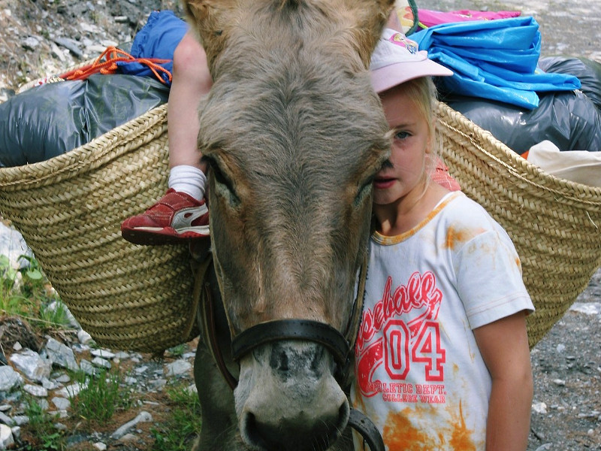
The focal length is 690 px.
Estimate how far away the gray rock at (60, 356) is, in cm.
473.4
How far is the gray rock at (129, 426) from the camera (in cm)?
428.9
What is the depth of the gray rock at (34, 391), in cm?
437.5
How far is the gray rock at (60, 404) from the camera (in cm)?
437.5
